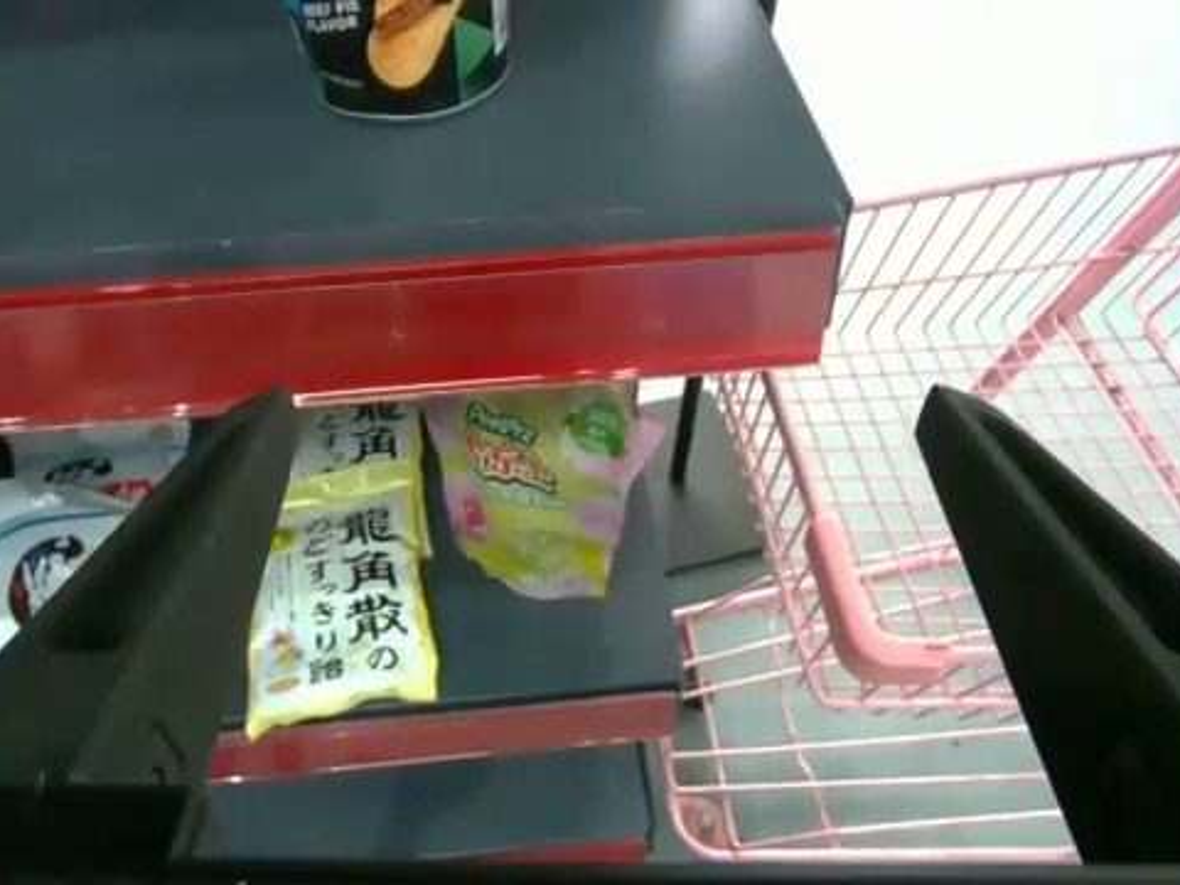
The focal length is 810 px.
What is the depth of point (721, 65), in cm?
27.4
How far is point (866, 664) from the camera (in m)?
0.40
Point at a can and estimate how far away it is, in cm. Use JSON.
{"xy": [406, 57], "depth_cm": 24.2}
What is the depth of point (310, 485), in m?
0.65
